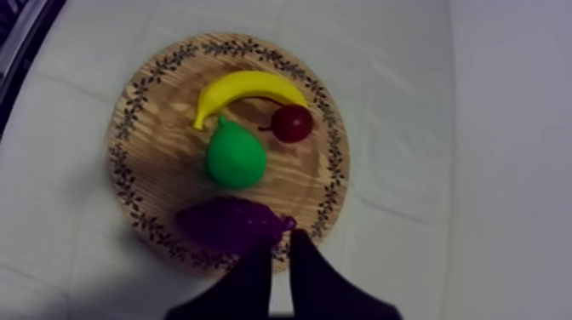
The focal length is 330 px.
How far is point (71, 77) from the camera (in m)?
0.31
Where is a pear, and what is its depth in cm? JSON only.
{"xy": [235, 152], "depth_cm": 33.7}
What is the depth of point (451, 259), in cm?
51.6
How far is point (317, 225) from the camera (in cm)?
40.9
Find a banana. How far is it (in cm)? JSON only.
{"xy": [241, 84], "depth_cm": 37.1}
